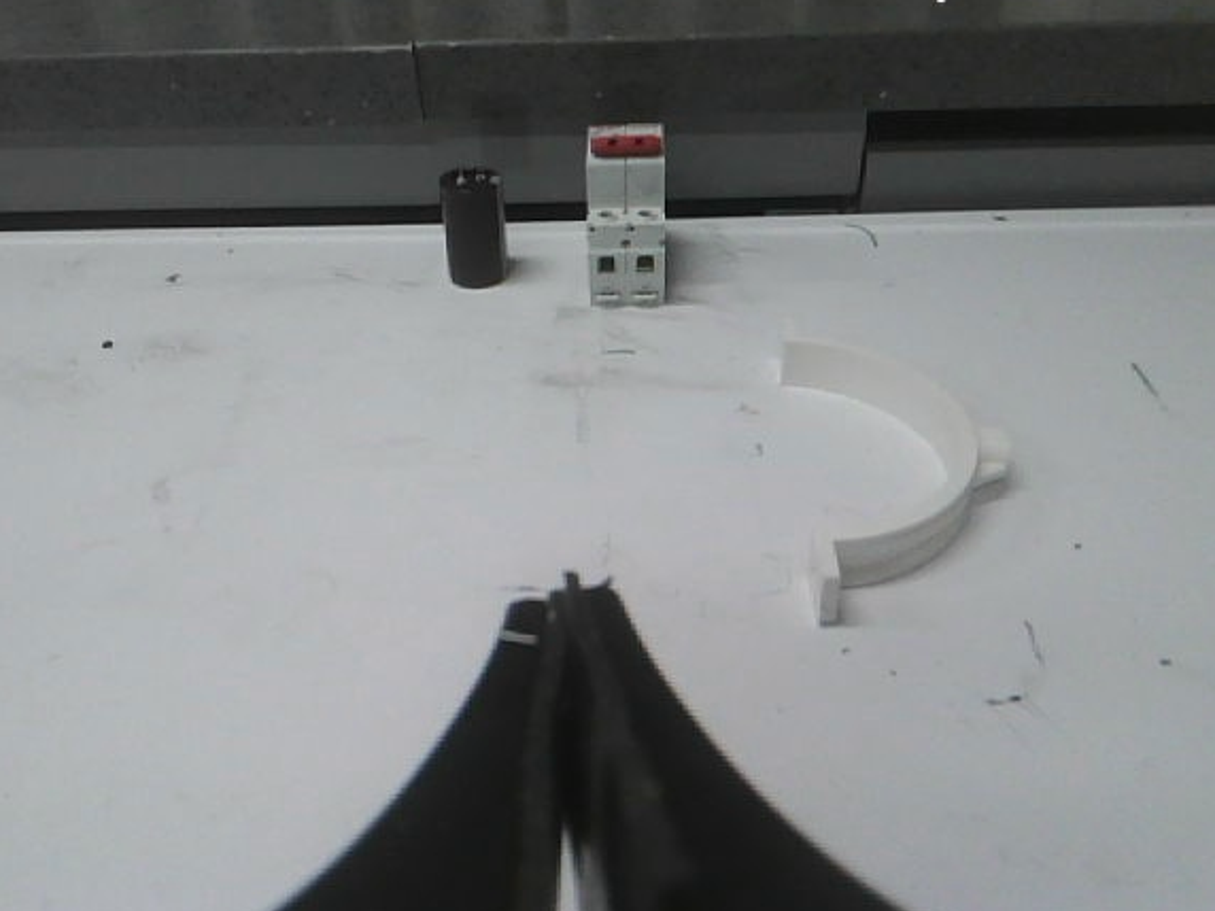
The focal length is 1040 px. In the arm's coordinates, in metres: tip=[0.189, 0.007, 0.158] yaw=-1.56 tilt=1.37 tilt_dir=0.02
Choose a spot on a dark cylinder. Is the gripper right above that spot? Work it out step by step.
Dark cylinder: pixel (468, 192)
Where the gripper would land: below the image
Gap right in the image ≈ -0.047 m
Gap up in the image ≈ 0.382 m
Image right, in the arm's axes = (cos(yaw), sin(yaw)) = (cos(-1.56), sin(-1.56)) = (0.011, -1.000)
Image up, in the arm's axes = (-sin(yaw), cos(yaw)) = (1.000, 0.011)
Move = gap right × image right + gap up × image up = -0.047 × (0.011, -1.000) + 0.382 × (1.000, 0.011) = (0.381, 0.051) m
Goal = tip + move = (0.189, 0.007) + (0.381, 0.051) = (0.570, 0.058) m
Length of the move = √(0.381² + 0.051²) = 0.384 m
Lined up (within 0.02 m)? 0.384 ≥ 0.02, so no
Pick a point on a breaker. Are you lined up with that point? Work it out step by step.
Breaker: pixel (625, 158)
Where the gripper would land: below the image
Gap right in the image ≈ 0.026 m
Gap up in the image ≈ 0.370 m
Image right, in the arm's axes = (cos(yaw), sin(yaw)) = (cos(-1.56), sin(-1.56)) = (0.011, -1.000)
Image up, in the arm's axes = (-sin(yaw), cos(yaw)) = (1.000, 0.011)
Move = gap right × image right + gap up × image up = 0.026 × (0.011, -1.000) + 0.370 × (1.000, 0.011) = (0.370, -0.022) m
Goal = tip + move = (0.189, 0.007) + (0.370, -0.022) = (0.559, -0.015) m
Length of the move = √(0.370² + (-0.022)²) = 0.371 m
Lined up (within 0.02 m)? 0.371 ≥ 0.02, so no
